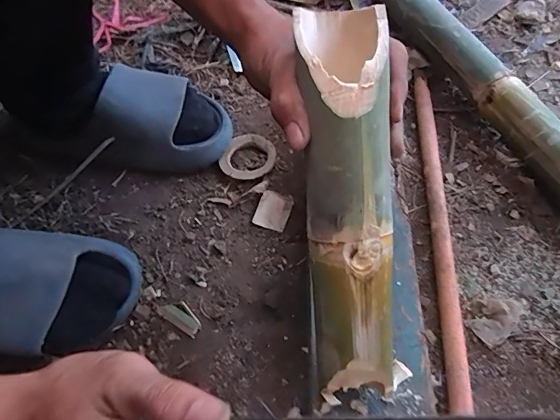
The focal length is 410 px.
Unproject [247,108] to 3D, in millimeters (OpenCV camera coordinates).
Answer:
(-44, -144, 596)

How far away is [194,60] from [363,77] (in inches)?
18.98

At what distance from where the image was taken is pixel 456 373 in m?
0.387

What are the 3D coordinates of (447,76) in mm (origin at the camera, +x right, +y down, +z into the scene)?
(259, -206, 611)

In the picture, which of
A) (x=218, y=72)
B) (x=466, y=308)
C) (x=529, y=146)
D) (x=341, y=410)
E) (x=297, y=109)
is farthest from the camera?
(x=218, y=72)

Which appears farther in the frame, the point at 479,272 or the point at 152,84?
the point at 152,84

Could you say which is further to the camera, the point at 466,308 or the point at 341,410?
the point at 466,308

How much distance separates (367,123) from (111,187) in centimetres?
38.4

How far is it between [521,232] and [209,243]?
379 mm

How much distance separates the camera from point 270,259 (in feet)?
1.549

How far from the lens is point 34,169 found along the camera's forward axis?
54.3 centimetres

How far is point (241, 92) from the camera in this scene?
619 millimetres

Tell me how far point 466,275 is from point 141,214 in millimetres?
389

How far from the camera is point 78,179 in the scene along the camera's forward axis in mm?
540

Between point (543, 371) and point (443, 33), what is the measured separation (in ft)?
1.487

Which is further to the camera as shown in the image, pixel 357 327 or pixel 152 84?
pixel 152 84

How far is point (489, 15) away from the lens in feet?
2.176

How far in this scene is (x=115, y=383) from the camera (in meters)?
0.204

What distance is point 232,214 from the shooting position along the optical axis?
50.5cm

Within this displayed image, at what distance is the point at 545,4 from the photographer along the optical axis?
0.646 meters

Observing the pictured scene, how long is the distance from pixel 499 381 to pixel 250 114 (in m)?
0.451

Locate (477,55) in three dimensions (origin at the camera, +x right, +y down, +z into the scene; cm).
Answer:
(27.2, -21.2, 53.8)

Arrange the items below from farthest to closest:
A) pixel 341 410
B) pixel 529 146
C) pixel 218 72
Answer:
pixel 218 72
pixel 529 146
pixel 341 410
